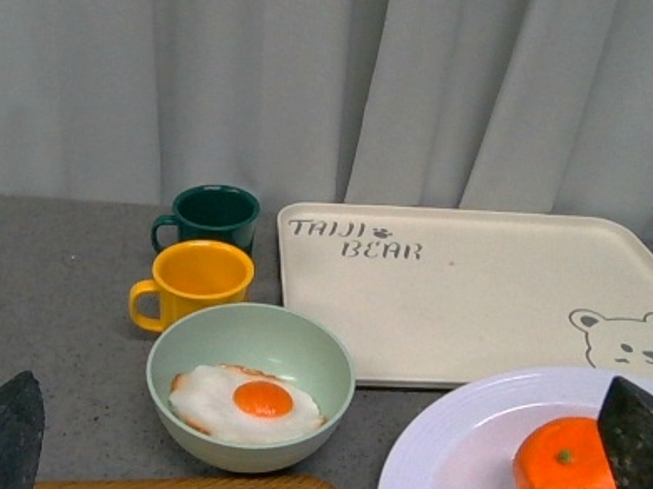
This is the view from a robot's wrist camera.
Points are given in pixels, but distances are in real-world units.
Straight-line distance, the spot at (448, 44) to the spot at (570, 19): 10.8 centimeters.
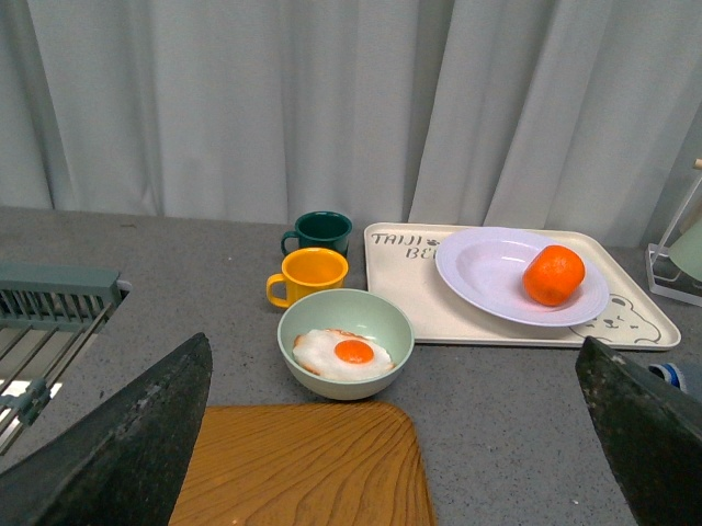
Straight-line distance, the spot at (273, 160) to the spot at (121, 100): 23.1 centimeters.
